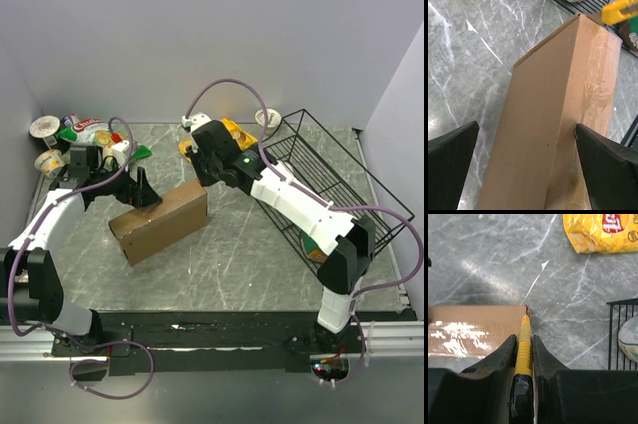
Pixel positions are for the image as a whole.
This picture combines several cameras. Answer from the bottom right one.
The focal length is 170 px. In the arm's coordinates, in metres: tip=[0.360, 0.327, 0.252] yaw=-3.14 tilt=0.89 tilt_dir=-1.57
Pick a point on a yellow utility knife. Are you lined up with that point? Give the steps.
Yellow utility knife: pixel (524, 358)
Where the gripper would land, going straight down: (523, 339)
Error right in the picture ≈ 0.002 m
Error up in the picture ≈ -0.007 m
Picture right, in the arm's axes = (cos(yaw), sin(yaw)) = (cos(-3.14), sin(-3.14)) = (-1.000, -0.002)
Picture up, in the arm's axes = (-sin(yaw), cos(yaw)) = (0.002, -1.000)
Move = error right × picture right + error up × picture up = 0.002 × (-1.000, -0.002) + (-0.007) × (0.002, -1.000) = (-0.002, 0.007) m
Goal = tip + move = (0.360, 0.327) + (-0.002, 0.007) = (0.358, 0.334) m
Length of the move = √((-0.002)² + 0.007²) = 0.007 m
Lined up (within 0.02 m)? 0.007 < 0.02, so yes
